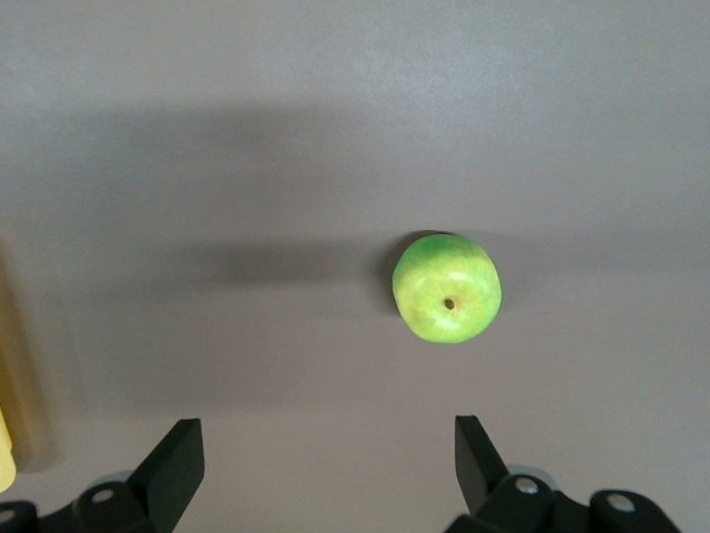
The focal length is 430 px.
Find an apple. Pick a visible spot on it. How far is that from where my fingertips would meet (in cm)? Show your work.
Where the fingertips would meet: pixel (329, 424), depth ≈ 16.4 cm
Apple: pixel (447, 288), depth ≈ 30.2 cm
Forward = object depth − fingertip depth = 30.2 − 16.4 = 13.8 cm
Right of the fingertips ≈ 7.4 cm
Down from the fingertips ≈ -4.6 cm
Total distance = √(forward² + right² + down²) = √(13.8² + 7.4² + (-4.6)²) = 16.3 cm
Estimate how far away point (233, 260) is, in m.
0.357
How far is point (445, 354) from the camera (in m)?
0.396
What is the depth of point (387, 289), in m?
0.371
